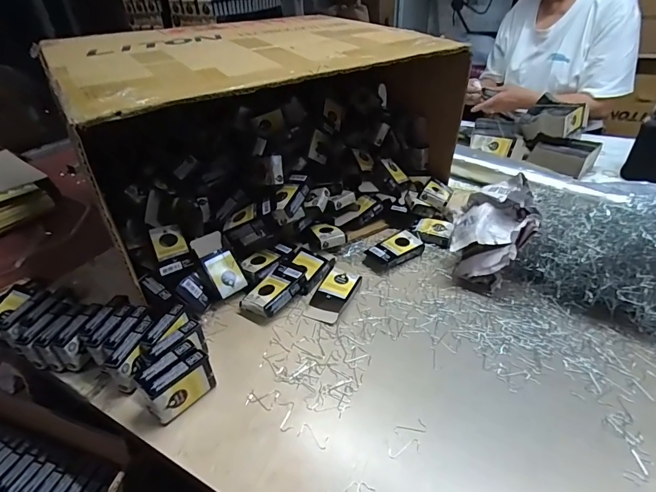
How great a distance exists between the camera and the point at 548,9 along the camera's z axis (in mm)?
1147

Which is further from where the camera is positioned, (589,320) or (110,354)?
(589,320)

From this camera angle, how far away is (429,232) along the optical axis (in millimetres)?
702

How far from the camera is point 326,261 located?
0.65m

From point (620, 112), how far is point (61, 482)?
2582 mm

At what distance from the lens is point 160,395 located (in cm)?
41.5

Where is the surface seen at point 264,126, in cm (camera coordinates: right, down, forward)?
(-12.2, -23.1, 74.1)

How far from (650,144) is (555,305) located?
534mm

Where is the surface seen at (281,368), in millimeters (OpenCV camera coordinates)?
(-61, 159, 497)

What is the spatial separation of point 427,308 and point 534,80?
1.01 meters

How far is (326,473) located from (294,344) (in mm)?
174

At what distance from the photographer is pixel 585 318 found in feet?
1.80

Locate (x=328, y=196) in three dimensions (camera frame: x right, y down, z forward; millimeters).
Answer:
(1, -90, 696)

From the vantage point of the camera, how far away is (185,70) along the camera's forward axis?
504 millimetres

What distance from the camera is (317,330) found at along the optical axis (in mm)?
547

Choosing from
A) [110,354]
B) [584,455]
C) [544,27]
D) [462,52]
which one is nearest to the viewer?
[584,455]

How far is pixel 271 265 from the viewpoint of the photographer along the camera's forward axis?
628mm

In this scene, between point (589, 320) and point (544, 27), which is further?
point (544, 27)

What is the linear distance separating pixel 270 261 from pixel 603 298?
0.49 meters

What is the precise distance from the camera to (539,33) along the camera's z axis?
45.92 inches

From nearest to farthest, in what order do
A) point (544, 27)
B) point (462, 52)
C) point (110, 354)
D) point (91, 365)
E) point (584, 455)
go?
point (584, 455)
point (110, 354)
point (91, 365)
point (462, 52)
point (544, 27)

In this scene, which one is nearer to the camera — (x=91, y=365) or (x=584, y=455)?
(x=584, y=455)

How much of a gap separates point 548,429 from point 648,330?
8.62 inches
